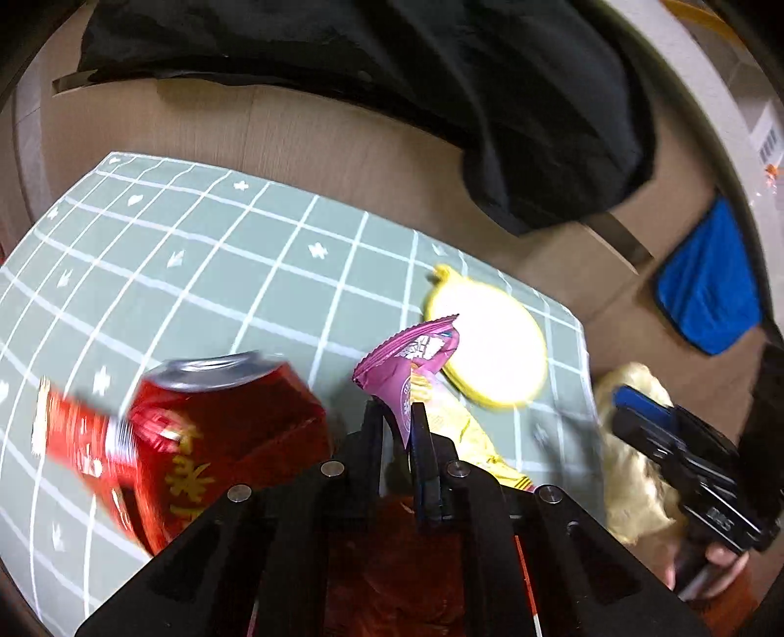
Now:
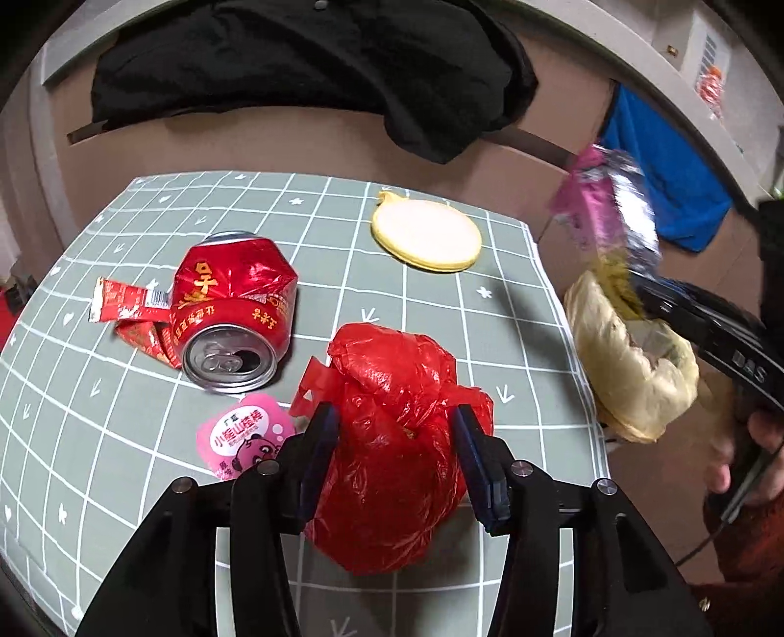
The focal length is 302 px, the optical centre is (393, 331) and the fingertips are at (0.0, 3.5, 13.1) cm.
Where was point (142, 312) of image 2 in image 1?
[104, 467]
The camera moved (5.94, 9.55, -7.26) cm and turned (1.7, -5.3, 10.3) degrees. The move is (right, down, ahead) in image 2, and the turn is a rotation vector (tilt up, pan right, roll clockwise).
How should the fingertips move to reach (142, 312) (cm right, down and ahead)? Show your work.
Same point in image 1: (104, 467)
Lens distortion: too large to triangulate
Estimated depth ≈ 14.8 cm
Right of the camera ≈ -16.6 cm
Down from the camera ≈ -1.2 cm
Offset = (right, down, depth) − fingertips = (-16.6, -1.2, 14.8) − (0.0, 3.5, 13.1) = (-16.6, -4.7, 1.7) cm
Between the fingers? no
